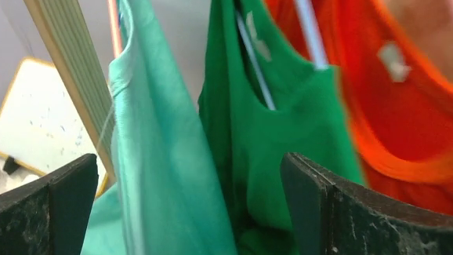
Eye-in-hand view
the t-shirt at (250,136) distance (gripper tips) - 15.2 cm.
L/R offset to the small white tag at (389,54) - Right 12.9 cm.
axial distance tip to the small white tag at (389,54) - 7.7 cm.
